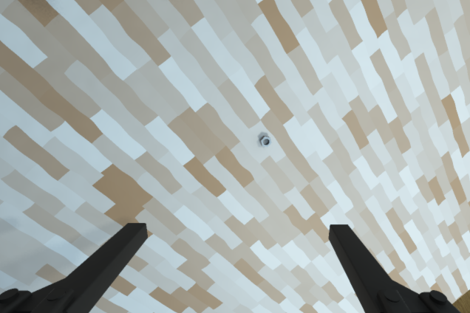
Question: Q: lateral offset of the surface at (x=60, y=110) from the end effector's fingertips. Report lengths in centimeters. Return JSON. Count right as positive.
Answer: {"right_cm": -19.3}

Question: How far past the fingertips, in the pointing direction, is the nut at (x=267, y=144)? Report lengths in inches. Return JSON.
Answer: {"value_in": 7.5}

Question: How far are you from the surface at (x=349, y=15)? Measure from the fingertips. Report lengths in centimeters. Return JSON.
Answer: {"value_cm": 29.6}

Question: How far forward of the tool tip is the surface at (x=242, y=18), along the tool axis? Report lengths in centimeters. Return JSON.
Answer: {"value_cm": 18.3}

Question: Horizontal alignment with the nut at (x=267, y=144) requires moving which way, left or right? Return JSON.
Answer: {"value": "right"}

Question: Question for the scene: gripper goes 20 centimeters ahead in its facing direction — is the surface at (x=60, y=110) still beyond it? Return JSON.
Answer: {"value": false}

